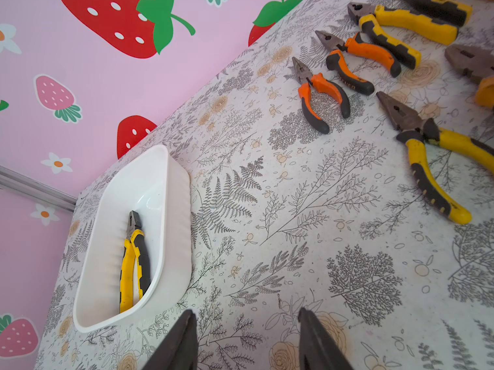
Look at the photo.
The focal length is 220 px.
Before grasping the white storage box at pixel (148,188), should you move the gripper right? Reply YES or NO.
Answer:
NO.
I need to point straight at the yellow-handled pliers at pixel (418,131). How much left/right, how much up/down (mm)? Roughly is fine. Use signs: + is right and up.
Answer:
(160, 43)
What's the sideways correction so the jaws line up with the yellow-and-black pliers at pixel (135,250) (mm)? Roughly is fine. Positive means right.
Answer:
-181
How far ahead of the fingertips, in the direction they point, is the yellow-handled pliers at pixel (418,131) (mm)? Roughly is fine.
Answer:
152
